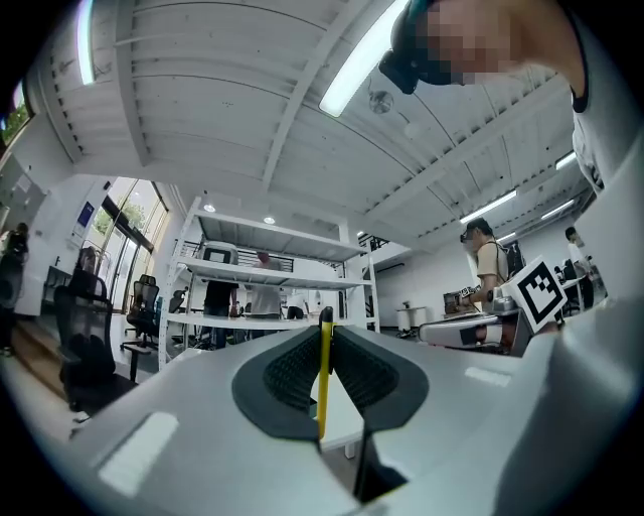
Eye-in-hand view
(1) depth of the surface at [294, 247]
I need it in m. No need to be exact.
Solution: 1.8
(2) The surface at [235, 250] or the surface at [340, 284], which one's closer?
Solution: surface at [235, 250]
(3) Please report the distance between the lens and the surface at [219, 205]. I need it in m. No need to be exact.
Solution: 4.7
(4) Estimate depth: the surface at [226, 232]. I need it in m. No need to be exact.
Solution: 1.4
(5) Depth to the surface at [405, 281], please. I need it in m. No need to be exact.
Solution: 5.1
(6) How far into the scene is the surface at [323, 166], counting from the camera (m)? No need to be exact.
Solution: 1.9
